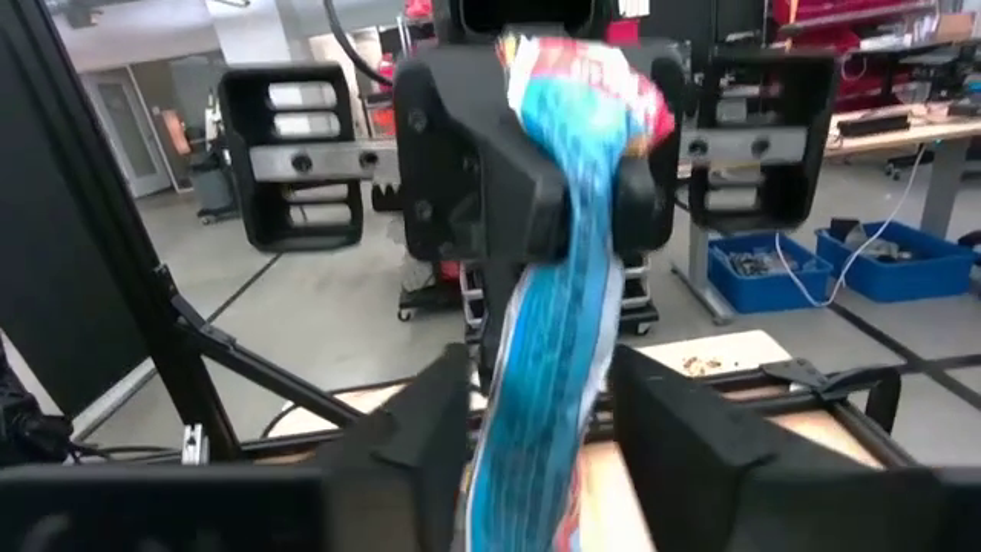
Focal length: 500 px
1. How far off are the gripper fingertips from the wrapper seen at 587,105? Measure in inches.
Measured at the fingertips, my distance to the wrapper seen at 587,105 is 2.1 inches.
